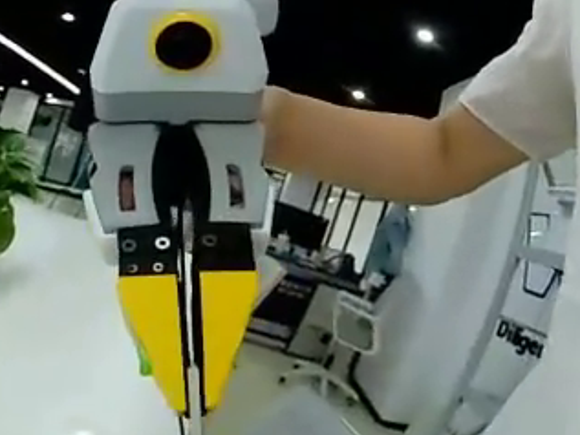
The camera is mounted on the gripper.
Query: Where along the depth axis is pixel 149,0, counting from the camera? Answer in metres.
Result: 0.122 m.
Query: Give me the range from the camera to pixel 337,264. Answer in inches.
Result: 130.7 in.
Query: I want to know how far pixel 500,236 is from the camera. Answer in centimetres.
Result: 198.8 cm.
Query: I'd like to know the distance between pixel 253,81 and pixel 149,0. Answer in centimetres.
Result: 5.6 cm.
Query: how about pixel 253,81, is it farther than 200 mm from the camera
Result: No.
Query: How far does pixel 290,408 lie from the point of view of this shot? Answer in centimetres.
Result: 30.4 cm.
